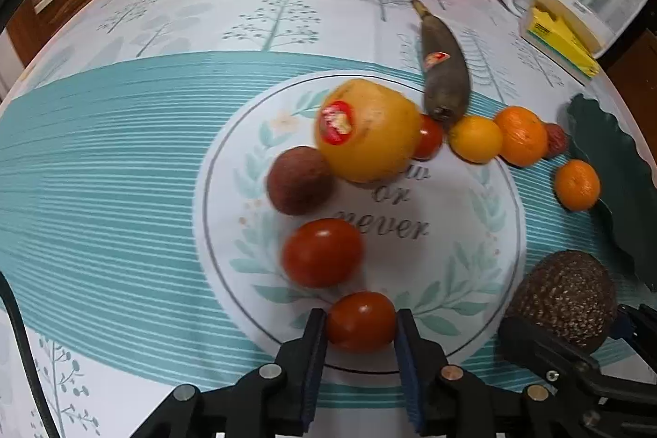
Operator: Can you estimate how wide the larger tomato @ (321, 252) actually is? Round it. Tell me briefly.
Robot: Around 0.03 m across.
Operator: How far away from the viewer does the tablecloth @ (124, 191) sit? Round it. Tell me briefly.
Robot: The tablecloth @ (124, 191) sits about 0.12 m away.
